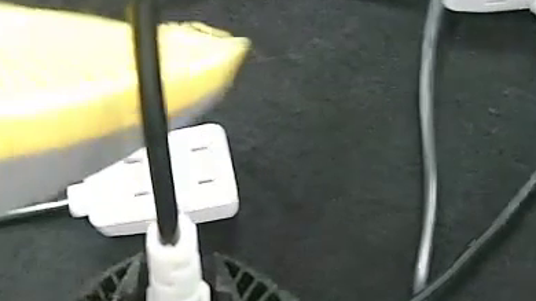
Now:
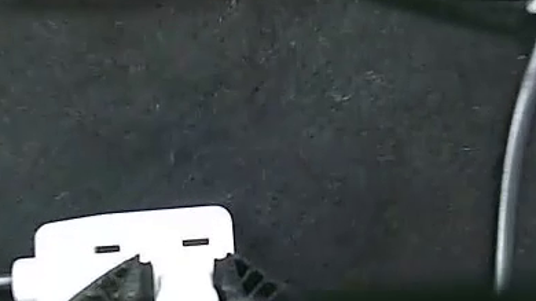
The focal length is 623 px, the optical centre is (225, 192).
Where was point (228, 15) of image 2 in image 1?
[209, 8]
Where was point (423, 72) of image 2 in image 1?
[355, 36]
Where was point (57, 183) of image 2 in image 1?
hidden
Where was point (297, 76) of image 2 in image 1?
[262, 45]
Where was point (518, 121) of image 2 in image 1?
[427, 62]
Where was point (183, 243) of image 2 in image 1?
[184, 149]
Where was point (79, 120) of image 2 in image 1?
hidden
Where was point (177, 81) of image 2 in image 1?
hidden
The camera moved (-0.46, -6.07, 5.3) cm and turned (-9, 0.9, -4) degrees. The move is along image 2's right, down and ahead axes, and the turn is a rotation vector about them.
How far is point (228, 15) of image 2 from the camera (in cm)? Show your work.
Same point in image 1: (209, 8)
Lens distortion: small
Without the rotation = (209, 8) rotated by (9, -0.9, 4) degrees = (215, -106)
Disparity in y = -106 - 15 = -121 px
Pixels from centre = -106 - 192 = -298 px
Depth = (focal length · move down - pixels from centre · move ahead) / disparity = (623 · (-6.07) - (-298) · 5.3) / (-121) = (-3781.61 - (-1579.4)) / (-121) = -2202.21 / (-121) = 18.2 cm
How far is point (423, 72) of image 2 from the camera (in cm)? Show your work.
Same point in image 1: (355, 36)
Lens distortion: small
Without the rotation = (355, 36) rotated by (9, -0.9, 4) degrees = (366, -63)
Disparity in y = -63 - 72 = -135 px
Pixels from centre = -63 - 192 = -255 px
Depth = (focal length · move down - pixels from centre · move ahead) / disparity = (623 · (-6.07) - (-255) · 5.3) / (-135) = (-3781.61 - (-1351.5)) / (-135) = -2430.11 / (-135) = 18.0 cm
